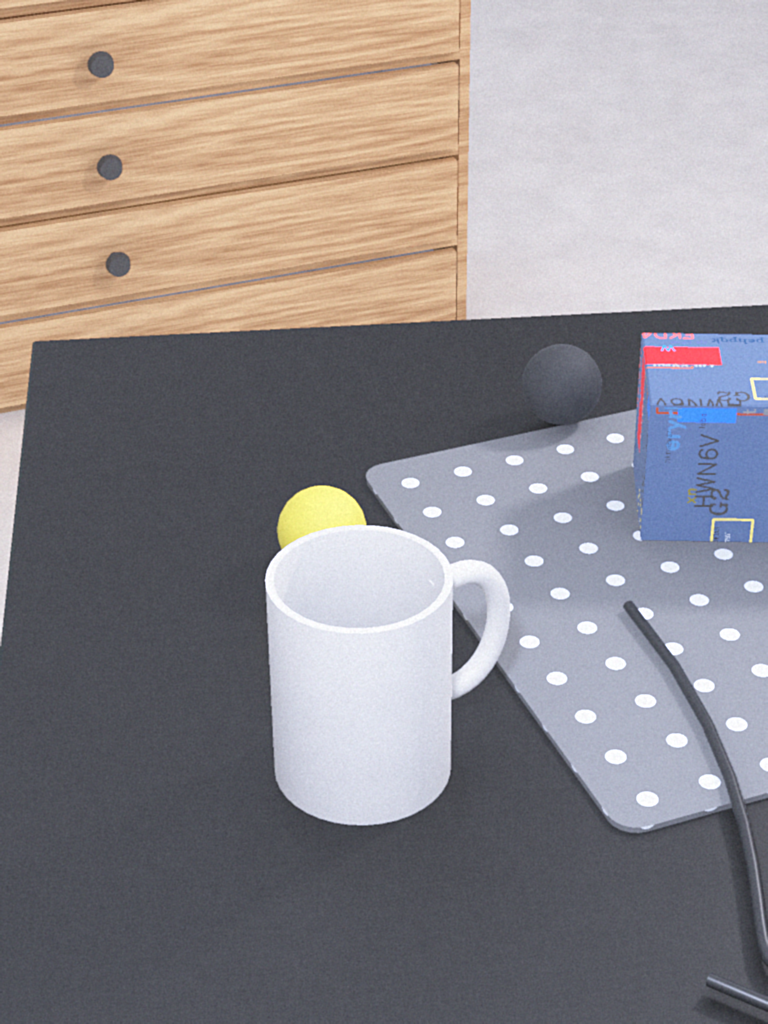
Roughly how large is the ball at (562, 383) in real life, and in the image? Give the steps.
Real size: about 4.2 cm
Endpoints: (562, 344), (562, 424)
Size in the image = 424 - 344 = 80 px
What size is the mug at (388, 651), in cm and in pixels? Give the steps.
Real size: about 12.1 cm
Endpoints: (388, 528), (388, 821)
Size in the image = 821 - 528 = 293 px
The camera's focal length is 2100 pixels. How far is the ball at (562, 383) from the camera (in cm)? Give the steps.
Distance = focal length * real size / size in the image = 2100 * 4.2 / 80 = 110.2 cm
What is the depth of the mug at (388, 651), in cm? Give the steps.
Distance = focal length * real size / size in the image = 2100 * 12.1 / 293 = 86.7 cm
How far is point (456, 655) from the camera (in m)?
0.963
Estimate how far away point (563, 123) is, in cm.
303.3
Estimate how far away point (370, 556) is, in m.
0.880
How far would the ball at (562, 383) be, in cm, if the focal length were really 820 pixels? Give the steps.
Distance = focal length * real size / size in the image = 820 * 4.2 / 80 = 43.0 cm
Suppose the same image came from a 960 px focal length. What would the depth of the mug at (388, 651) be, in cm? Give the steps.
Distance = focal length * real size / size in the image = 960 * 12.1 / 293 = 39.6 cm
